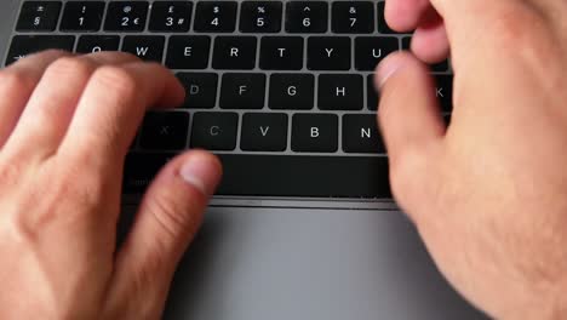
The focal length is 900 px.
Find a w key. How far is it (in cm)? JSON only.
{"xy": [144, 46], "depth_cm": 37.2}
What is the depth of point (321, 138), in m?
0.35
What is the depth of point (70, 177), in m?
0.31
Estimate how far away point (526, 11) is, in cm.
30.7
